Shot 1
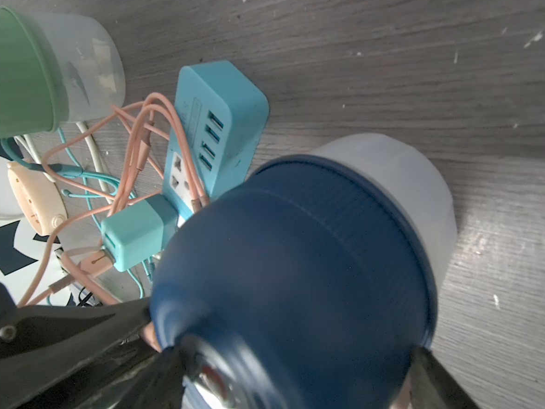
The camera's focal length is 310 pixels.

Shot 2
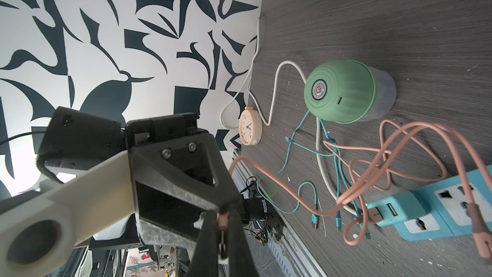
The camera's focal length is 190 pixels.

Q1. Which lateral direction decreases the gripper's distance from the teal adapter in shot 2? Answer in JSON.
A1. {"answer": "right"}

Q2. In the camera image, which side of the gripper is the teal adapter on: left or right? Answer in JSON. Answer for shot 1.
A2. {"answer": "left"}

